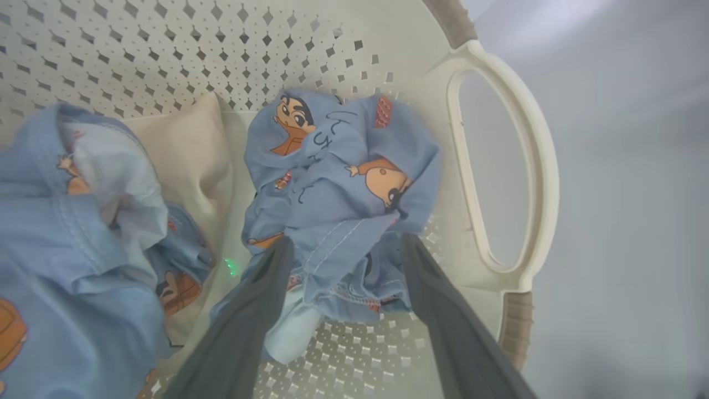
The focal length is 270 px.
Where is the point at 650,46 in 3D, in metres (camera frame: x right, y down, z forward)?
(0.484, -0.275, 0.414)

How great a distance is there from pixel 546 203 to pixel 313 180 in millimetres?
100

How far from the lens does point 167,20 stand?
0.415 feet

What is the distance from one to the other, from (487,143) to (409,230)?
0.715 feet

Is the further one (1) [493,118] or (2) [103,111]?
(1) [493,118]

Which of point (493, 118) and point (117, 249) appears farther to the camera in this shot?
point (493, 118)

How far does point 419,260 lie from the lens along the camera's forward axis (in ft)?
0.288

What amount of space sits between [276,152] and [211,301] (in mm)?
111

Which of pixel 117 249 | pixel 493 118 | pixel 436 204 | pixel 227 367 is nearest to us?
pixel 227 367

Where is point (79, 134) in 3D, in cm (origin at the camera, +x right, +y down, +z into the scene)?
(-11.9, -3.4, 11.2)

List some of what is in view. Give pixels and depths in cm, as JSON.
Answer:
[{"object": "blue clothes", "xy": [343, 188], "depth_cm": 12.7}]

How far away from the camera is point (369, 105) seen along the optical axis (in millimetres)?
158

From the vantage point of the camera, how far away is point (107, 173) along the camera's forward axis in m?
0.114

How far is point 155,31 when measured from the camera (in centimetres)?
13.0

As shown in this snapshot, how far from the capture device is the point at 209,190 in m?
0.175

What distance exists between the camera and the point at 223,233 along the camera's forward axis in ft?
0.629

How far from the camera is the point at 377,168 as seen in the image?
130 millimetres

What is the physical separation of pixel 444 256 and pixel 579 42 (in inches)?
17.78
